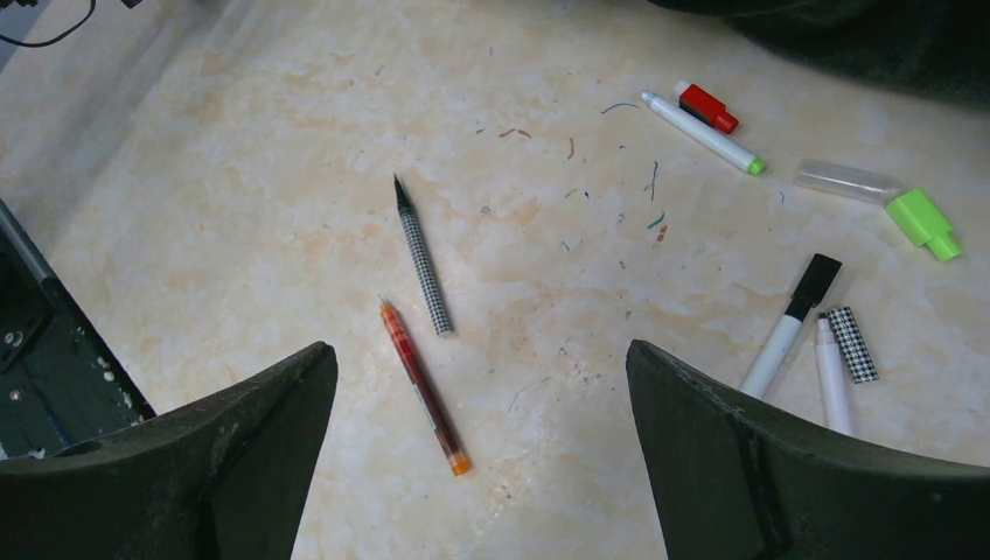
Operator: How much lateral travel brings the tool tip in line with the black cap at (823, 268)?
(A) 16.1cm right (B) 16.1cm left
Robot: A
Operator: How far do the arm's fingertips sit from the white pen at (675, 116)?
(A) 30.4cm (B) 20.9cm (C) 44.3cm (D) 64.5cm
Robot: B
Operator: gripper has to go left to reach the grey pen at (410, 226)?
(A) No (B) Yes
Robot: B
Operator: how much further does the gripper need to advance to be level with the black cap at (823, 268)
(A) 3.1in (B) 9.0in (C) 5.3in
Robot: A
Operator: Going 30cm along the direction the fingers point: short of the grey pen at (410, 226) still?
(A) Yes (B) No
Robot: B
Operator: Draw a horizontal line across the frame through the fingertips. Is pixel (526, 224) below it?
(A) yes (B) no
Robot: B
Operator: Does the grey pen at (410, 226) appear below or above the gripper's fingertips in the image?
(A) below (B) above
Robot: B
